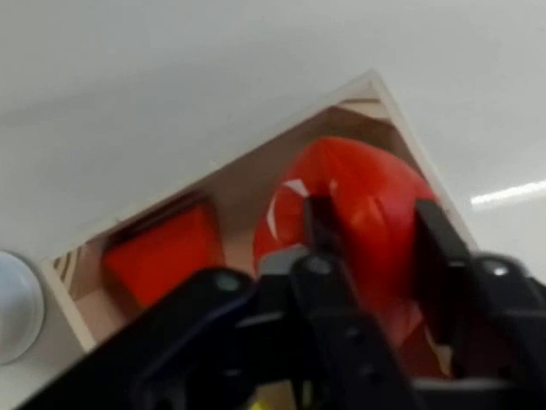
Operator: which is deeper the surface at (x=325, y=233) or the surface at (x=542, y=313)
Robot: the surface at (x=325, y=233)
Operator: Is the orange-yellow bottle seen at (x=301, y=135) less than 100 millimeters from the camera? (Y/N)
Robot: not visible
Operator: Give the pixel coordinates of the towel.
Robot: no towel in this image
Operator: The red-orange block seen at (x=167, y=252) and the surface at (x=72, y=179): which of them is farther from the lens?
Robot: the surface at (x=72, y=179)
